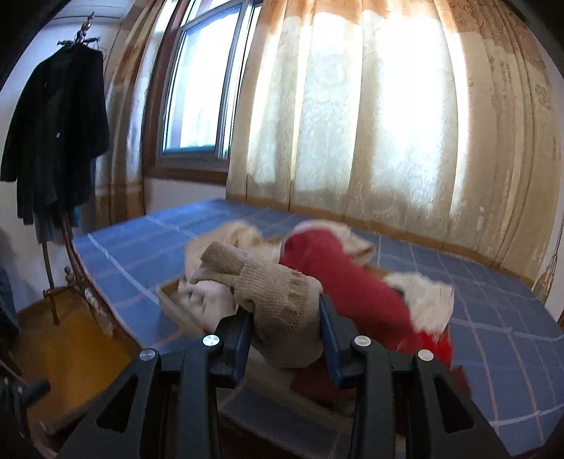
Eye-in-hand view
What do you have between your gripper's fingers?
A beige, soft fabric item

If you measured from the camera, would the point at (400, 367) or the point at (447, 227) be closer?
the point at (400, 367)

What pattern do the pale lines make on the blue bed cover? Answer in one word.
Checked

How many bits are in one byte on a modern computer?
Eight bits

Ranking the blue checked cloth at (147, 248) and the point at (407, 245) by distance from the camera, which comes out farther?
the point at (407, 245)

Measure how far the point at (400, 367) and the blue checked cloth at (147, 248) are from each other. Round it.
approximately 17 inches

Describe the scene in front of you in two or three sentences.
My black gripper is over a box of soft items, some beige or white and some red, sitting on a blue bed cover. Behind the bed are a window and long pale curtains with light coming through. A dark garment hangs on a stand to the left.

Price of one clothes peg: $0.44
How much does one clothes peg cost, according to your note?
$0.44

